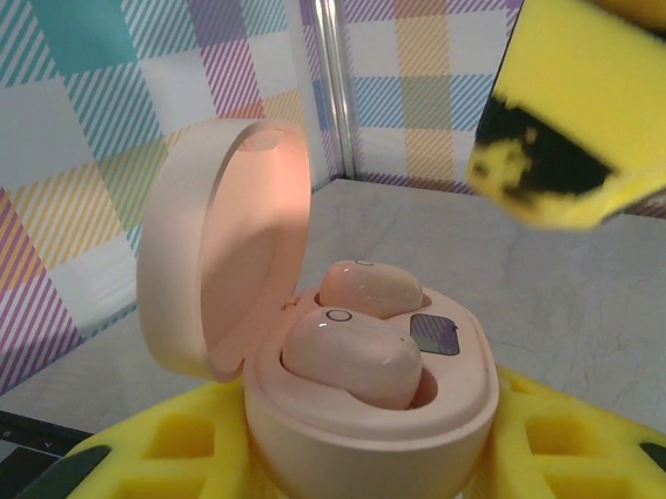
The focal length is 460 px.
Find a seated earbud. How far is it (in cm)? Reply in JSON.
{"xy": [358, 353], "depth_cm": 6.3}
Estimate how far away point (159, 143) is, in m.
0.554
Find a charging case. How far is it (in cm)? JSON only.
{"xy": [228, 207], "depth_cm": 7.8}
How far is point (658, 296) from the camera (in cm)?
43.9
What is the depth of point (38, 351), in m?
0.465
